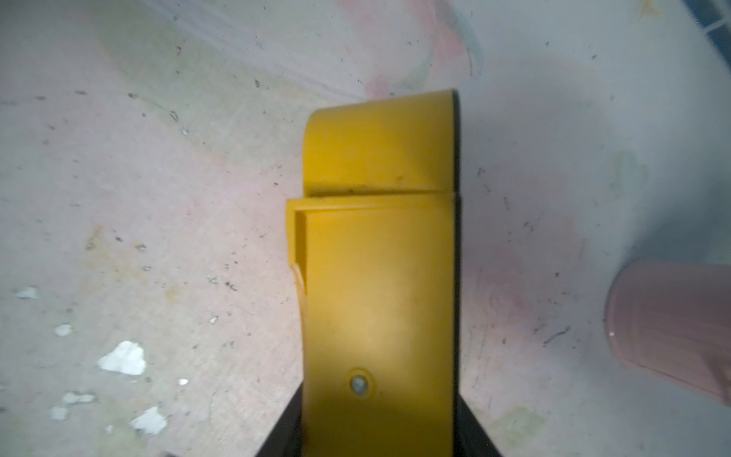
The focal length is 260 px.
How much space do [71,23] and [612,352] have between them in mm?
422

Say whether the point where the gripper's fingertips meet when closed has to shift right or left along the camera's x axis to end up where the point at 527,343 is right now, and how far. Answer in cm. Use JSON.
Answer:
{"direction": "right", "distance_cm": 12.2}

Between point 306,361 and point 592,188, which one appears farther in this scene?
point 592,188

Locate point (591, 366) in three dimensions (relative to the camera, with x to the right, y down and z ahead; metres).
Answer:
(0.185, 0.100, 0.212)

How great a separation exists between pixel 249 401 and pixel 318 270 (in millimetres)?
139

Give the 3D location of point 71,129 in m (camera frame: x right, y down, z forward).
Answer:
(-0.159, -0.053, 0.137)

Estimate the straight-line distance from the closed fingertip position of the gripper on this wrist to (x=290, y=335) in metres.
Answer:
0.08

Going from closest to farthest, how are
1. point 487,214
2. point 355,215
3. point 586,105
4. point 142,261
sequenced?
point 355,215 < point 142,261 < point 487,214 < point 586,105

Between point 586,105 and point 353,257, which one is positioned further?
point 586,105

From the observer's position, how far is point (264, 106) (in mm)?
157

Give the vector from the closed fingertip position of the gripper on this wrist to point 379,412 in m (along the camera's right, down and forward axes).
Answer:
(0.002, -0.010, -0.032)

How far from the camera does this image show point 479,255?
0.19 metres

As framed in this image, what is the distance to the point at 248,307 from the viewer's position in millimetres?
156

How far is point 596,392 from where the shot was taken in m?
0.21

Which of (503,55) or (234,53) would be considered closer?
(234,53)

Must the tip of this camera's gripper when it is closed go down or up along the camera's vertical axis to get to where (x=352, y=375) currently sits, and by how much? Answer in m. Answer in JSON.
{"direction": "up", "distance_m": 0.018}

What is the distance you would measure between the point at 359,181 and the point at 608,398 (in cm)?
29.1

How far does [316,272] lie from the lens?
0.215 ft

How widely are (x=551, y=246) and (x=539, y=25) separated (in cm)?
16.2

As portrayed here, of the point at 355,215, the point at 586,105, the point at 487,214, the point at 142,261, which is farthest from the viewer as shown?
the point at 586,105

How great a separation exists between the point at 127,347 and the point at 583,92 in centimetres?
36.0

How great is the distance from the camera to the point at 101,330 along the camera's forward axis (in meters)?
0.14

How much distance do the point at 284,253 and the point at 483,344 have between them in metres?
0.15

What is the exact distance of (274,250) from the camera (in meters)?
0.16

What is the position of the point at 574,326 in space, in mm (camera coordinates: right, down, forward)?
(167, 68, 208)

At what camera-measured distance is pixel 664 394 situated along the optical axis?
0.23m

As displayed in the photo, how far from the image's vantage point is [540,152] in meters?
0.20
